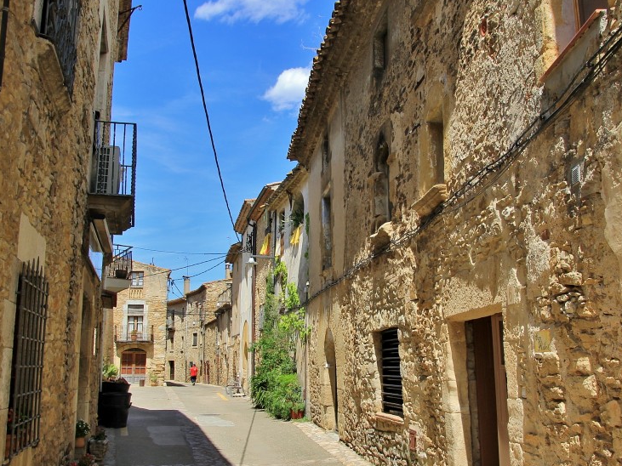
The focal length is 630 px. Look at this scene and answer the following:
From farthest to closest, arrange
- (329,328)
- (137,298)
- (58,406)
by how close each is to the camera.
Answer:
1. (137,298)
2. (329,328)
3. (58,406)

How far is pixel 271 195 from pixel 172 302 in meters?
31.3

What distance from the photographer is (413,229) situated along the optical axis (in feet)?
25.3

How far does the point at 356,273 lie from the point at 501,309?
475cm

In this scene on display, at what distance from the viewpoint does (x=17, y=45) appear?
438 cm

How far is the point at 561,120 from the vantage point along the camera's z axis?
176 inches

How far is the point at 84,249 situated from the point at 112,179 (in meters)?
1.18

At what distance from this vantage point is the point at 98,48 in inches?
354

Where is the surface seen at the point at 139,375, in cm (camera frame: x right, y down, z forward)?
(-1129, 945, 4227)

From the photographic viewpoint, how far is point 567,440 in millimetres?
4387

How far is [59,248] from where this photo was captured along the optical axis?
6.54 meters

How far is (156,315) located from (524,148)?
1581 inches

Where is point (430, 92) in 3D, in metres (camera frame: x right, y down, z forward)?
(1.39, -1.64, 7.28)

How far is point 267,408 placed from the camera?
53.8 feet

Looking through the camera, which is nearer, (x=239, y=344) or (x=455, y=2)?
(x=455, y=2)

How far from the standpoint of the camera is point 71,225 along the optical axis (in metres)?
7.36

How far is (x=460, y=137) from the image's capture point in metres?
6.47

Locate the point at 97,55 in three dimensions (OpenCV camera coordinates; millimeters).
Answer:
(-2949, -2456, 8972)

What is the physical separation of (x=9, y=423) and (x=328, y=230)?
903 cm

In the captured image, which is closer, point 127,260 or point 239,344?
point 127,260

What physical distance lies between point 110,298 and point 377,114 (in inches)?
313

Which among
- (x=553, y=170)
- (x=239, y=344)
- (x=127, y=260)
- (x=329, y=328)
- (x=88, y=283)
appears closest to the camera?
(x=553, y=170)

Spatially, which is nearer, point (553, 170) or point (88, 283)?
point (553, 170)
